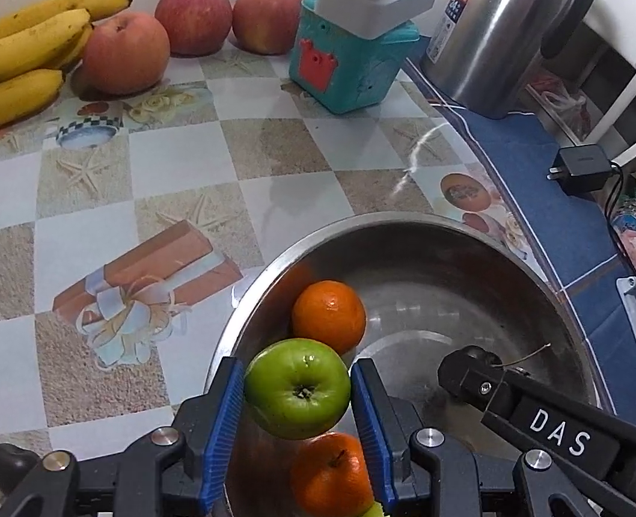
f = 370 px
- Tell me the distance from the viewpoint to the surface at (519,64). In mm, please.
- The depth is 320 mm.
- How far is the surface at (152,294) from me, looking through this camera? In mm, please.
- About 176 mm.
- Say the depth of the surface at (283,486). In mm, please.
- Around 145 mm.
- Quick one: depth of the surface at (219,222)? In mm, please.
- 207 mm.
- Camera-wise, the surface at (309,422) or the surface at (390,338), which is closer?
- It looks like the surface at (309,422) is nearer.
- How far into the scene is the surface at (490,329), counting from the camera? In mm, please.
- Estimated at 220 mm.
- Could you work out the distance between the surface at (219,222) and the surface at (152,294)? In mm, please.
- My estimate is 57 mm.
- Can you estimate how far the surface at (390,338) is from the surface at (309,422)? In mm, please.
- Close to 108 mm.
